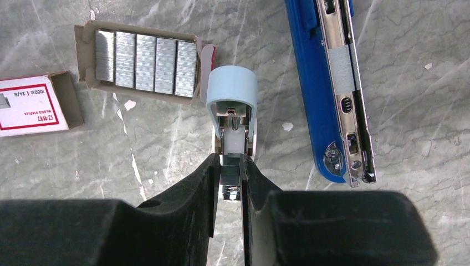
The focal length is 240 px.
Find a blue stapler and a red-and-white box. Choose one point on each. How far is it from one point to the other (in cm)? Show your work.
Blue stapler: at (320, 23), depth ≈ 12.5 cm
Red-and-white box: at (40, 109), depth ≈ 15.7 cm
Gap in the image plane ≈ 17.9 cm
Depth gap = 15.7 − 12.5 = 3.2 cm
Distance = √(gap in the image plane² + depth gap²) = √(17.9² + 3.2²) = 18.2 cm
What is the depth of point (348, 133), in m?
0.140
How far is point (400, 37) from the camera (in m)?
0.151
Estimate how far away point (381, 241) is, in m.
0.031
